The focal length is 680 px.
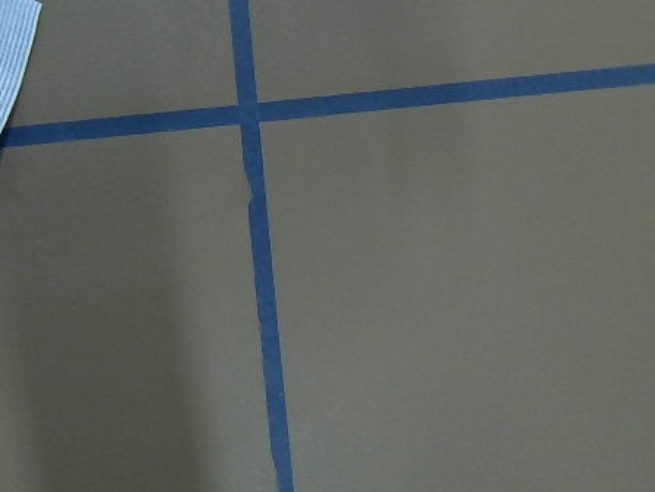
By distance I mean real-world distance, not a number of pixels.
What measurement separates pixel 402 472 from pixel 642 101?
0.746ft

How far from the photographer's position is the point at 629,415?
36.2 centimetres

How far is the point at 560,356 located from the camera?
35.9cm

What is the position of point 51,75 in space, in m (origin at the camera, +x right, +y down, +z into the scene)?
(-0.140, -0.087, 0.337)

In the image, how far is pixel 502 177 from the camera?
1.156 feet

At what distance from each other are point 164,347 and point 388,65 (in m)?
0.185

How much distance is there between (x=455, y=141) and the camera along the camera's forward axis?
0.350m

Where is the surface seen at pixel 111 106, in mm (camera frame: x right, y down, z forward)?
(-110, -71, 339)

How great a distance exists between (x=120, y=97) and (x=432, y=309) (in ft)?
0.634

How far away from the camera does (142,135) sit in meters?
0.340

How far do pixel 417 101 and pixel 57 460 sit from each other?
0.861 feet

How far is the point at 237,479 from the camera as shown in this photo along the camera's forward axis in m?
0.351

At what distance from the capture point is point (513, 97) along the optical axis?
351mm

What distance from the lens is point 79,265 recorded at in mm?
342

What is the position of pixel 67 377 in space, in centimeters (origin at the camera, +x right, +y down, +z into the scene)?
(-13.4, 6.8, 34.4)

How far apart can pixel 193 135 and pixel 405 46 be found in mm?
117

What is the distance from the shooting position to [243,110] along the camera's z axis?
343 mm

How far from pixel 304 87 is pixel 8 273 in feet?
0.590

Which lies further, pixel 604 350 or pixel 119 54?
pixel 604 350
